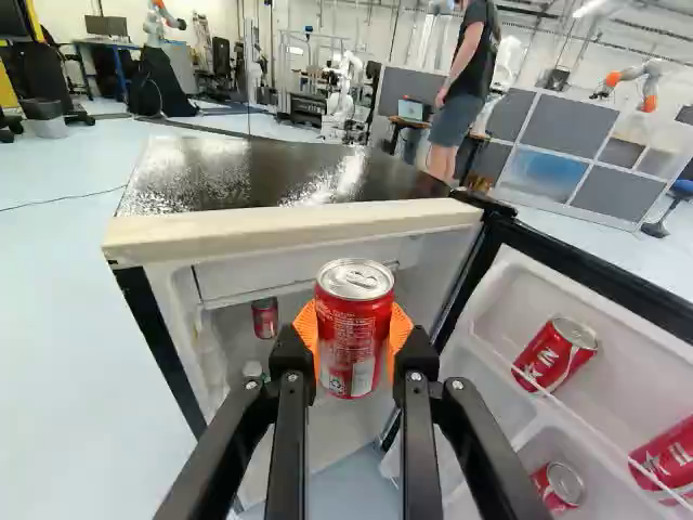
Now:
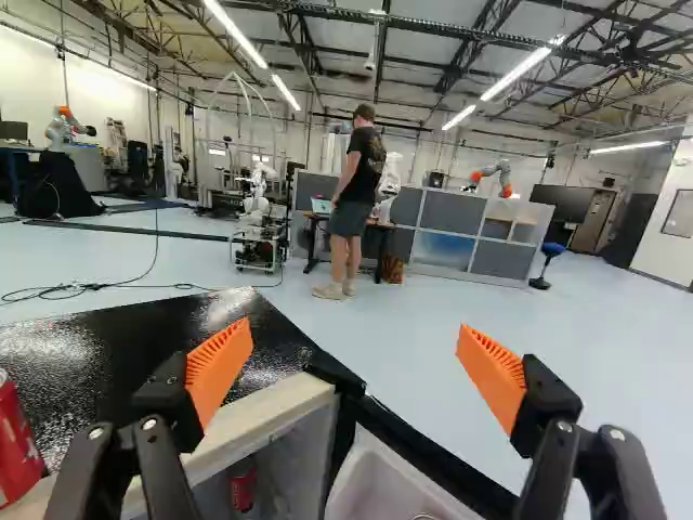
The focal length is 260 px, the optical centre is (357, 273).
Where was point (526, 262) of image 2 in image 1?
[647, 201]
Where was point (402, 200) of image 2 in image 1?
[505, 106]
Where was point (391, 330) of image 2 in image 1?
hidden
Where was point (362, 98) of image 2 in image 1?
out of view
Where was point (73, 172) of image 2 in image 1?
[170, 70]
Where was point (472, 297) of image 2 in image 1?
[566, 232]
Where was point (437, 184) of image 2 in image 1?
[557, 87]
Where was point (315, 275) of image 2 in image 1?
hidden
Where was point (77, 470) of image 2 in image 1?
on the gripper
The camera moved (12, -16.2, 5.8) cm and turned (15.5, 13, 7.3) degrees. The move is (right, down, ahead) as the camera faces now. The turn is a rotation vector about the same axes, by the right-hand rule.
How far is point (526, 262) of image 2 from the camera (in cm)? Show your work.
Match in image 1: (647, 201)
Lens distortion: too large to triangulate
Depth ≈ 374.3 cm
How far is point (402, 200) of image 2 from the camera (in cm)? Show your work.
Match in image 1: (505, 106)
Lens distortion: small
With the camera's turn undone = (505, 106) rotated by (-15.5, -13, -7.3) degrees = (409, 191)
Disparity in y = 191 - 200 = -9 px, too small to triangulate
Depth ≈ 354.9 cm
